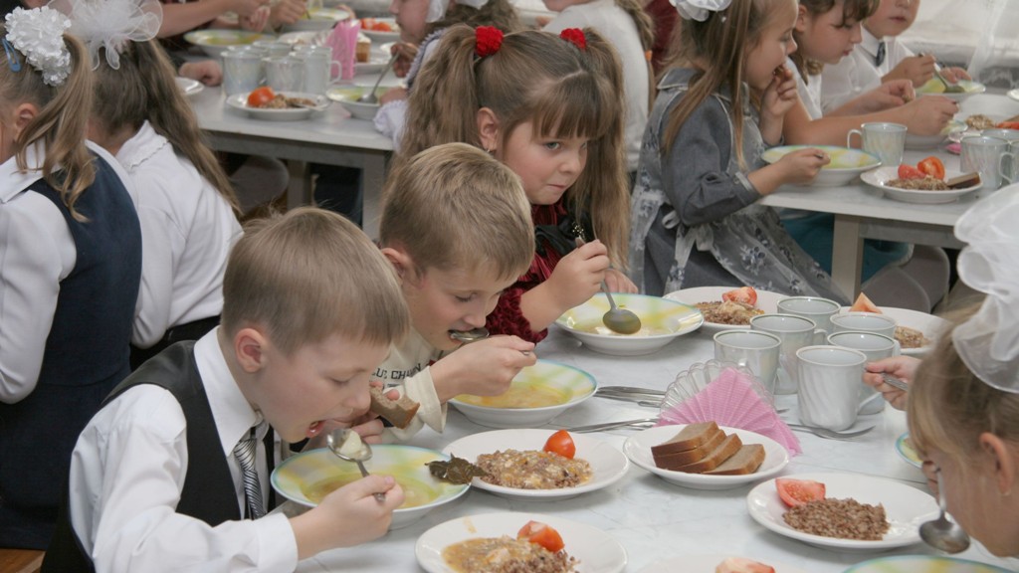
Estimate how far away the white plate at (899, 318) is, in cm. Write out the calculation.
Edge pixels: (840, 312), (939, 332)
Physical size ~ 13.0 cm
Apparent size = sqrt((939 - 840)**2 + (332 - 312)**2) = 101 px
Focal length ~ 2220 px
Depth = focal length * physical size / apparent size = 2220 * 13.0 / 101 = 285.7 cm
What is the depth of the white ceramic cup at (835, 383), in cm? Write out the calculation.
Edge pixels: (832, 345), (832, 431)
Physical size ~ 9.6 cm
Apparent size = 431 - 345 = 86 px
Depth = focal length * physical size / apparent size = 2220 * 9.6 / 86 = 247.8 cm
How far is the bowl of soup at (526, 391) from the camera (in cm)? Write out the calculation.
Edge pixels: (474, 423), (588, 373)
Physical size ~ 14.3 cm
Apparent size = sqrt((588 - 474)**2 + (423 - 373)**2) = 124 px
Depth = focal length * physical size / apparent size = 2220 * 14.3 / 124 = 256.0 cm
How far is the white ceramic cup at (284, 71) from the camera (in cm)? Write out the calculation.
Edge pixels: (264, 74), (304, 74)
Physical size ~ 8.1 cm
Apparent size = 304 - 264 = 40 px
Depth = focal length * physical size / apparent size = 2220 * 8.1 / 40 = 449.6 cm
